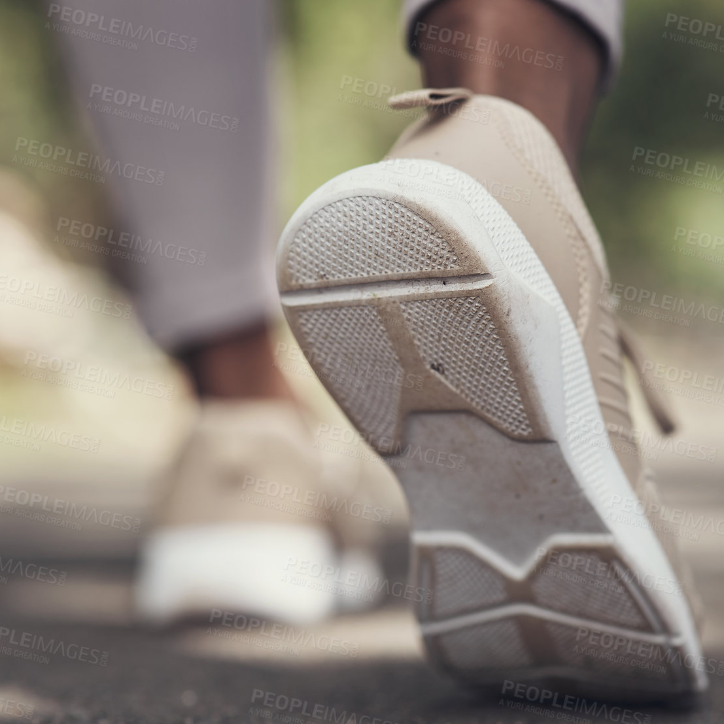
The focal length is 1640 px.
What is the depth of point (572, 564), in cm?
59.0
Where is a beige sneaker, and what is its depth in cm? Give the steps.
Location: (497, 403)
Endpoints: (394, 99), (600, 693)
Apparent size = sqrt((600 - 394)^2 + (693 - 99)^2) = 629 px
Physical size ≈ 22.6 cm
Distance = focal length * physical size / apparent size = 1640 * 22.6 / 629 = 58.9 cm
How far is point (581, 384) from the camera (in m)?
0.593
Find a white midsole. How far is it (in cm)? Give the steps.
Location: (544, 361)
Endpoints: (396, 160), (705, 683)
Apparent size = sqrt((705 - 396)^2 + (683 - 160)^2) = 607 px
Physical size ≈ 21.4 cm
Distance = focal length * physical size / apparent size = 1640 * 21.4 / 607 = 57.8 cm
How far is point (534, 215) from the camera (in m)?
0.589
